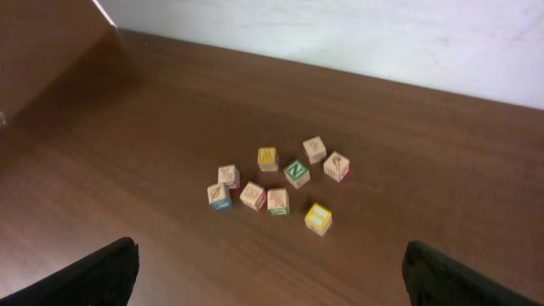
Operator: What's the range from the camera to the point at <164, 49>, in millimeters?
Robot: 796
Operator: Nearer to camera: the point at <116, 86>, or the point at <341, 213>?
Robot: point at <341, 213>
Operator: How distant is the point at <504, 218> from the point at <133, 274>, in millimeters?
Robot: 465
